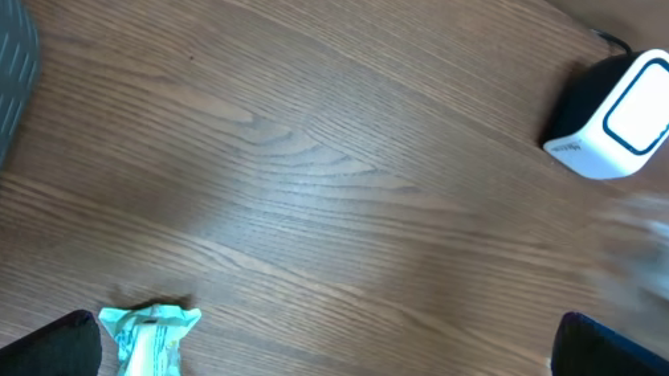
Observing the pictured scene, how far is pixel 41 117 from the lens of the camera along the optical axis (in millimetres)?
339

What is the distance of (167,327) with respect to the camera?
348 millimetres

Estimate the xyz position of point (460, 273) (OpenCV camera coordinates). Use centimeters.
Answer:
(13.7, 9.3, 47.5)

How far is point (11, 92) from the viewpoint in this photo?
291mm

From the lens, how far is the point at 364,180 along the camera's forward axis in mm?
433

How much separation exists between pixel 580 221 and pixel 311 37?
38.7cm

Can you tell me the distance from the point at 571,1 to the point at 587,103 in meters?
0.122

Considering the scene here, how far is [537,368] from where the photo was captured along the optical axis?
51.5cm

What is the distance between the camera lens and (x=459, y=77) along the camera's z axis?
0.463 m

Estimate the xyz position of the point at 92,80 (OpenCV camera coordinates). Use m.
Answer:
(-0.203, -0.090, 0.350)

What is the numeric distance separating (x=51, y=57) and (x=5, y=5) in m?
0.104

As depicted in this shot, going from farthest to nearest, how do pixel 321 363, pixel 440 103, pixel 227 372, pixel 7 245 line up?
pixel 440 103 → pixel 321 363 → pixel 227 372 → pixel 7 245

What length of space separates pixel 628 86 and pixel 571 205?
153 millimetres

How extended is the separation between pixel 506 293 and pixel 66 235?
451mm

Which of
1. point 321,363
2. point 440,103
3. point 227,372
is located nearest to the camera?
point 227,372

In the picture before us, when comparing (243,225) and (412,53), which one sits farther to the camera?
(412,53)

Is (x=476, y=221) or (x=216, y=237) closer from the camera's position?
(x=216, y=237)

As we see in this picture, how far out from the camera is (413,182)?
451 millimetres

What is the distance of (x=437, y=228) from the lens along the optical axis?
1.518ft

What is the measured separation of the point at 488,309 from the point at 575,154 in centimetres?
19.6

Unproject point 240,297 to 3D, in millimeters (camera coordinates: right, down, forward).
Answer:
(-88, 102, 399)

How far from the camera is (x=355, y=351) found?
1.441 feet

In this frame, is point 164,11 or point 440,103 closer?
point 164,11
